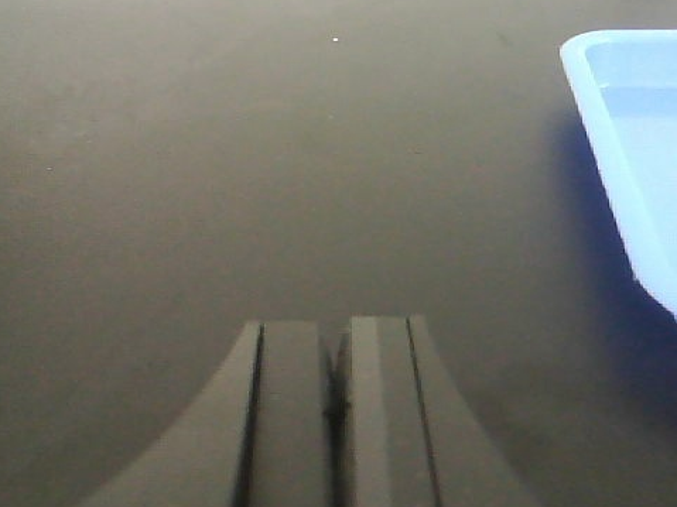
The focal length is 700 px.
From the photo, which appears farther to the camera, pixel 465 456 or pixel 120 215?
pixel 120 215

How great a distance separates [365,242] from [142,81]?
23.6cm

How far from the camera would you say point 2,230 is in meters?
0.355

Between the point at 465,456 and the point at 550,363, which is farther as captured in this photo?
the point at 550,363

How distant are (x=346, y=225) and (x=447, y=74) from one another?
0.579ft

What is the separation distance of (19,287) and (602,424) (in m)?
0.252

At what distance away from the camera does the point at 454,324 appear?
0.294m

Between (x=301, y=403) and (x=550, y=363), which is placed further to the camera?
(x=550, y=363)

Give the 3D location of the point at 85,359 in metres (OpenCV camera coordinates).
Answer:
(-0.103, 0.043, 0.288)

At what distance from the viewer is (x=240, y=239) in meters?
0.343

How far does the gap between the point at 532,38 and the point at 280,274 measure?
300 mm

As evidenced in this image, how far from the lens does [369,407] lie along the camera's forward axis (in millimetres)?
91

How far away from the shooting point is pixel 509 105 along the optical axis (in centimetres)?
42.8

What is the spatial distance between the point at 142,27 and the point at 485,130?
309 millimetres

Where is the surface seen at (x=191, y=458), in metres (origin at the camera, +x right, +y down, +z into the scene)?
(-0.016, 0.023, 0.080)

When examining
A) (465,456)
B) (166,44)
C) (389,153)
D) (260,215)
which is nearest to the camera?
(465,456)

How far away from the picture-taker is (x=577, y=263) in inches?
12.46

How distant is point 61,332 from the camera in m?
0.300

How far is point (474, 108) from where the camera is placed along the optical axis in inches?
16.85

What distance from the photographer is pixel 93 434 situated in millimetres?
262

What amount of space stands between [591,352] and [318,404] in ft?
0.693

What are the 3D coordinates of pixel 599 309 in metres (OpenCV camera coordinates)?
(0.108, 0.023, 0.295)

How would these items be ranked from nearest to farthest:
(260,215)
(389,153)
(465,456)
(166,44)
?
(465,456), (260,215), (389,153), (166,44)
